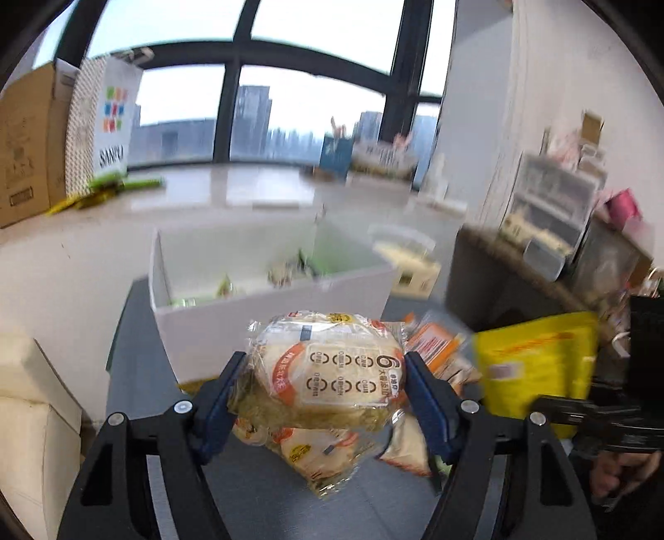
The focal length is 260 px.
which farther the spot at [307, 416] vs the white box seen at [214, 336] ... white box seen at [214, 336]
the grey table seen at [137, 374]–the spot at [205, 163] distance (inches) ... 32.7
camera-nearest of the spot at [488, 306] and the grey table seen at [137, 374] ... grey table seen at [137, 374]
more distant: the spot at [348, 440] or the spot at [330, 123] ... spot at [330, 123]
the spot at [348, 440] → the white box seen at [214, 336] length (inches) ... 6.4
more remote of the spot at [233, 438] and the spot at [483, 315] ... spot at [483, 315]
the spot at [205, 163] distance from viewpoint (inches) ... 31.4
